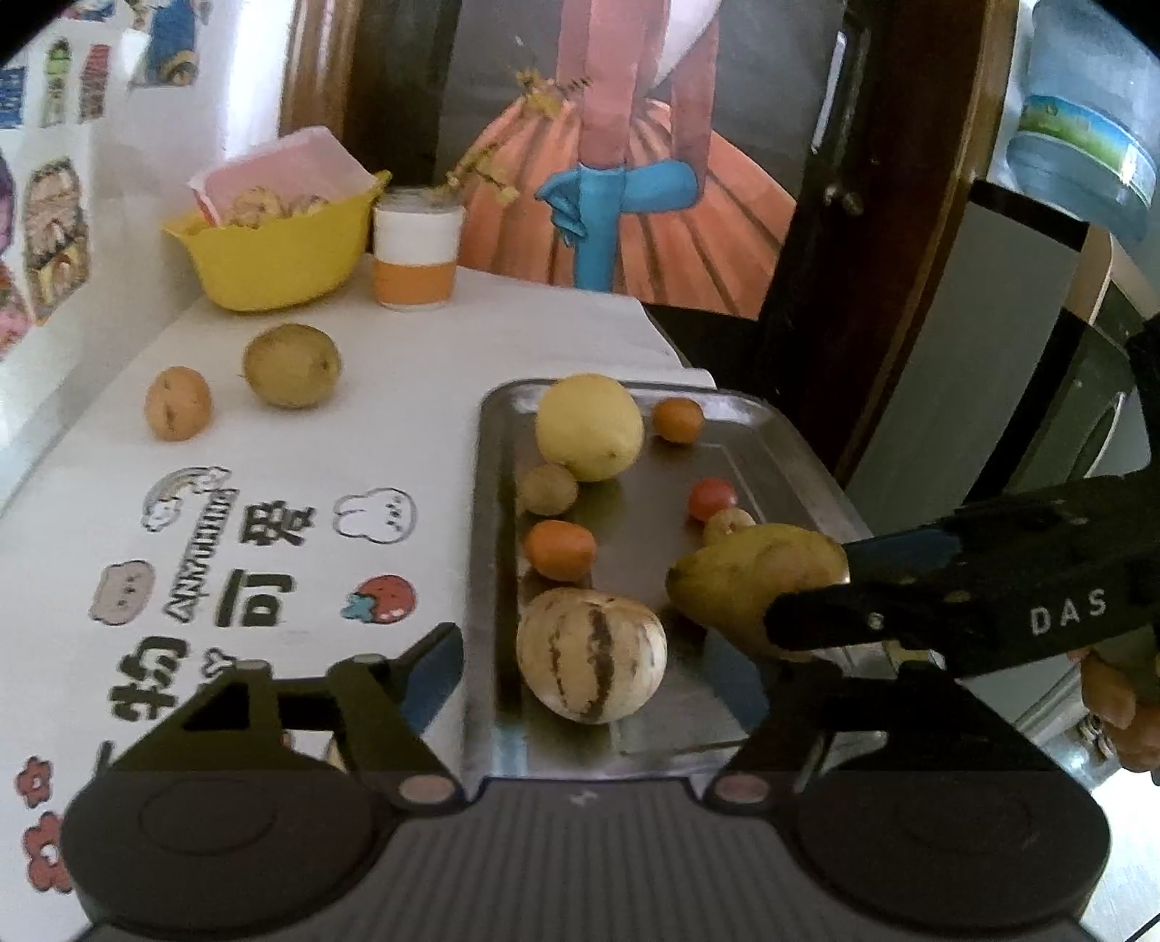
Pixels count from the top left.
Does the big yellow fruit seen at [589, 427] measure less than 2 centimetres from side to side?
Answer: No.
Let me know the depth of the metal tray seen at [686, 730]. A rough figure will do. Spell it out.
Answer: Eighteen centimetres.
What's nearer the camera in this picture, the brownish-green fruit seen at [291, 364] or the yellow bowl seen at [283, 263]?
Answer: The brownish-green fruit.
